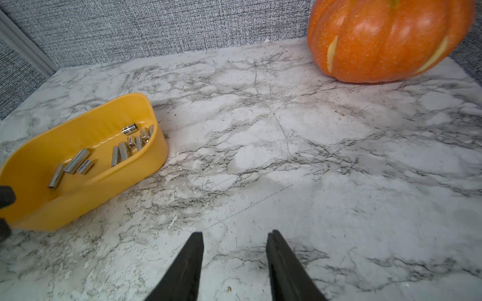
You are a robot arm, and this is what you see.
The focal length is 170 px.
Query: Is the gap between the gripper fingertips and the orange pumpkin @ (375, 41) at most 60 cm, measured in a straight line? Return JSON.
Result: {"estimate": true}
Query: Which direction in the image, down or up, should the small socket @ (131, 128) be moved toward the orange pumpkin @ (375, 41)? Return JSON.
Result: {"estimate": "up"}
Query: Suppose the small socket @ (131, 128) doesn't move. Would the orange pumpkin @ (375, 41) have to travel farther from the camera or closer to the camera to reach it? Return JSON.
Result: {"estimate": "farther"}
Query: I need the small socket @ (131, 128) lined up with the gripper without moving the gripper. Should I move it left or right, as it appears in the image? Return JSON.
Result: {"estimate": "right"}
